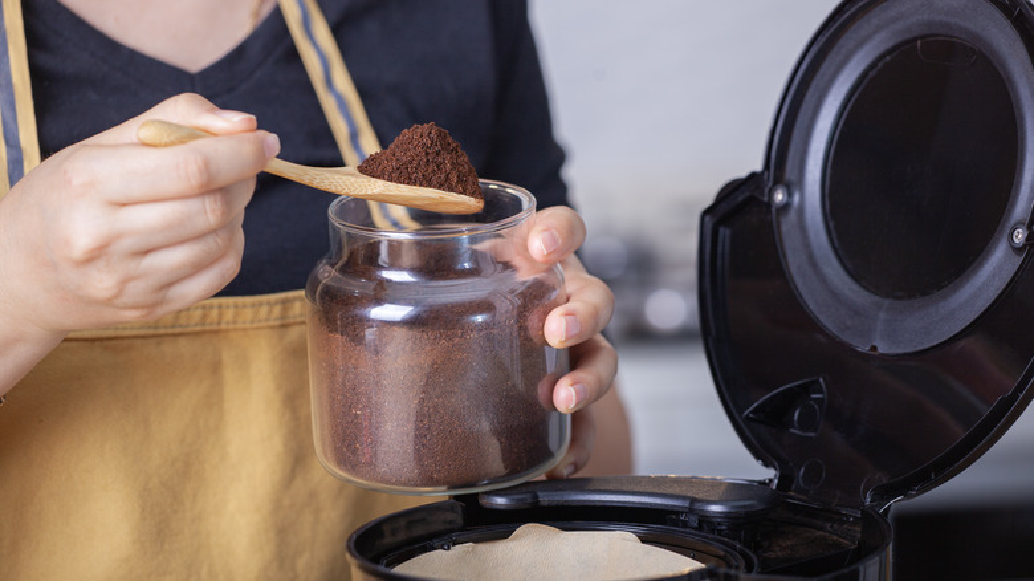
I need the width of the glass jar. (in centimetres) 10.2 centimeters
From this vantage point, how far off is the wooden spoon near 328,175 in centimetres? 58.1 centimeters
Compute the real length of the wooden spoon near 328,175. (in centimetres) 12.9 centimeters
